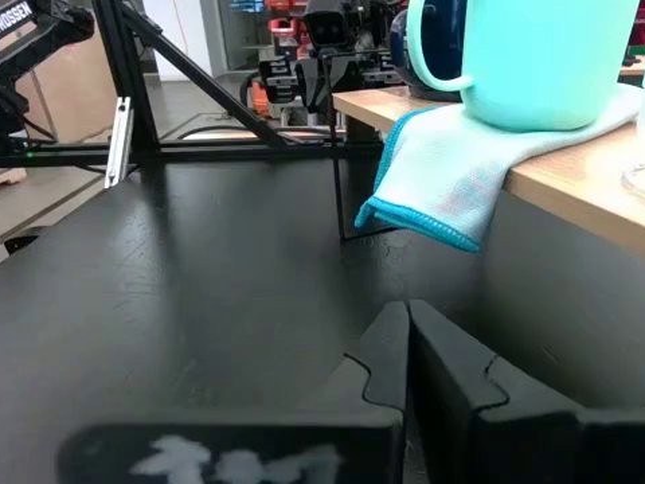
Checking the surface at (57, 199) against the surface at (71, 383), the one with less depth is the surface at (71, 383).
Weighing the surface at (120, 274) against the surface at (483, 360) for camera distance, the nearer is the surface at (483, 360).
The estimated depth of the surface at (344, 264) from the camera is 42.7cm.
The photo places the surface at (384, 231) at a depth of 48.1cm.
The camera is separated from the surface at (122, 223) by 54.6cm.
The real-world distance between the surface at (344, 264) and the surface at (120, 274) is approximately 21.9cm.
